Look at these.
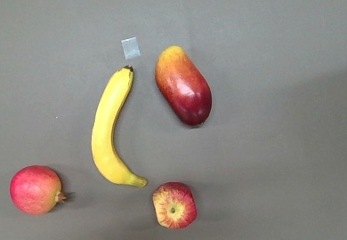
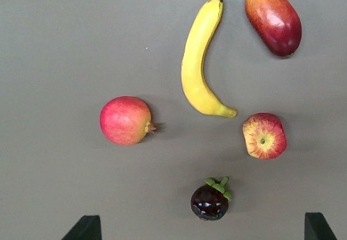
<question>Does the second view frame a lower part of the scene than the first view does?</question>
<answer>Yes</answer>
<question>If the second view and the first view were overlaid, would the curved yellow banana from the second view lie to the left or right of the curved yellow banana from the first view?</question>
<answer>Right</answer>
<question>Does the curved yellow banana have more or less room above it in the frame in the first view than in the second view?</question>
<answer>More</answer>
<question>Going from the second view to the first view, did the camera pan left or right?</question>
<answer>Right</answer>
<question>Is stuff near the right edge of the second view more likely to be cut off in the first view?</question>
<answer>No</answer>
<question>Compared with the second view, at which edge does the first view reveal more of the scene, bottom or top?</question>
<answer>Top</answer>
